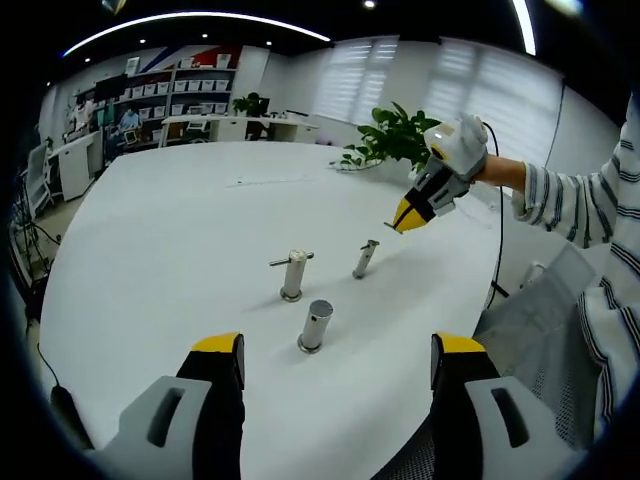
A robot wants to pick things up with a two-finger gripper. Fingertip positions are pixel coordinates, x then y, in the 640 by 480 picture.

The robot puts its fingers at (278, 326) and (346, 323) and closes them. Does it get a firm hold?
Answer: Yes

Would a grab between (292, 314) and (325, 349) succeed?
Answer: Yes

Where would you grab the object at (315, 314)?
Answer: [[279, 326], [347, 329]]

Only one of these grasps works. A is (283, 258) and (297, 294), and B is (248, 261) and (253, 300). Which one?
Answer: A

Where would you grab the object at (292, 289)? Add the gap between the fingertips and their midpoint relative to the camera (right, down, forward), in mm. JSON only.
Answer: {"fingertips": [[259, 276], [318, 275]], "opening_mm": 69, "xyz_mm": [-50, 36, 233]}

